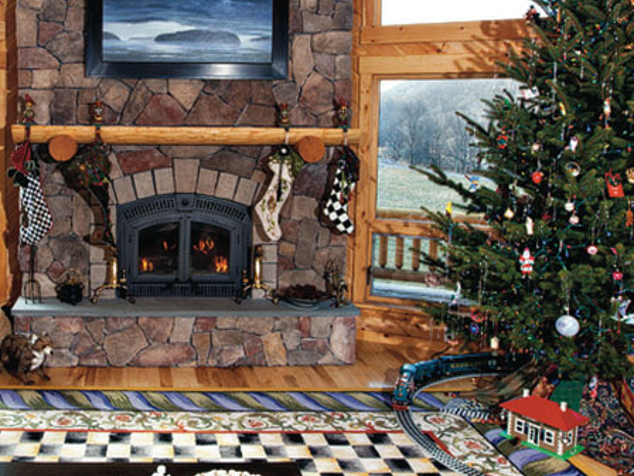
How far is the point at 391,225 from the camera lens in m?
5.64

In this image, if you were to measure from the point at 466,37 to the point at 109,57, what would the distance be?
2517 millimetres

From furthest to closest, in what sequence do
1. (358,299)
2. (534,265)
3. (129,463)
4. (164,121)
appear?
(358,299), (164,121), (534,265), (129,463)

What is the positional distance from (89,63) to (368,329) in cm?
292

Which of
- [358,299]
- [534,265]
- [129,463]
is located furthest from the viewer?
[358,299]

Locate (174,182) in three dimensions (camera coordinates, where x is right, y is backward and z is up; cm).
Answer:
(-100, -484, 39)

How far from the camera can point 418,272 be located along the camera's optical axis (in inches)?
225

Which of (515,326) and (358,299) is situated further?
(358,299)

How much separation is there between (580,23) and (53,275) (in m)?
3.51

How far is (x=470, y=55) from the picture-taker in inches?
207

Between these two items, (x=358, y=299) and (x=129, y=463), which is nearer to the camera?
(x=129, y=463)

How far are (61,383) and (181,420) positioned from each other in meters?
0.91

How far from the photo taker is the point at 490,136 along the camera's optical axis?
13.5 ft

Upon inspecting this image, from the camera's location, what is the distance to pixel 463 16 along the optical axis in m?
5.35

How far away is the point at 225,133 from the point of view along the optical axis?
15.2 feet

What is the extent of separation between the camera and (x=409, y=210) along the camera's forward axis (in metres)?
5.69

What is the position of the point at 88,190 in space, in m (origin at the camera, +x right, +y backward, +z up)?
(-1.58, -4.67, 0.32)

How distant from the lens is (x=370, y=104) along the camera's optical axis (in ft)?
17.8

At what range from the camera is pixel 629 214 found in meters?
3.79

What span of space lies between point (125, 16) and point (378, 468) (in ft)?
10.3

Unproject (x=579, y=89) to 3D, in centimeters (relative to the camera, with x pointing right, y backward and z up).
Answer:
(128, -390, 76)

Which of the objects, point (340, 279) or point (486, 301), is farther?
point (340, 279)

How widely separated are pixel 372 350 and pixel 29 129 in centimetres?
293
